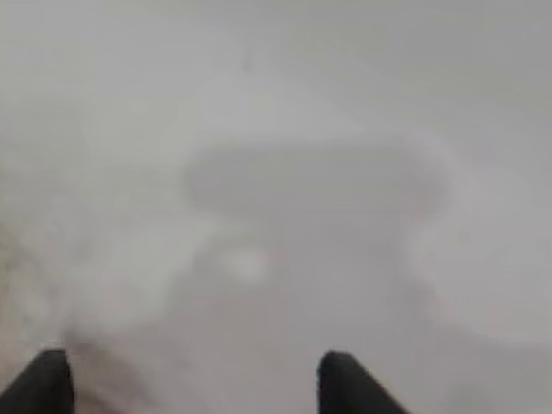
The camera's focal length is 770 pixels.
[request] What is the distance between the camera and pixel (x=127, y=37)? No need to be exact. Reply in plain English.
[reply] Close to 268mm.
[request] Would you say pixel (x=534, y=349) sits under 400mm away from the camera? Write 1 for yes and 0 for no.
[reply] 1
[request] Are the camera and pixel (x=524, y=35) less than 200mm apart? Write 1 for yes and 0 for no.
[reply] 0
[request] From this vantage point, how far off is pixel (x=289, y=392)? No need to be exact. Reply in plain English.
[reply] The depth is 259mm.
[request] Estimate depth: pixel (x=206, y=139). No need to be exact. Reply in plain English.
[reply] Estimated at 265mm.
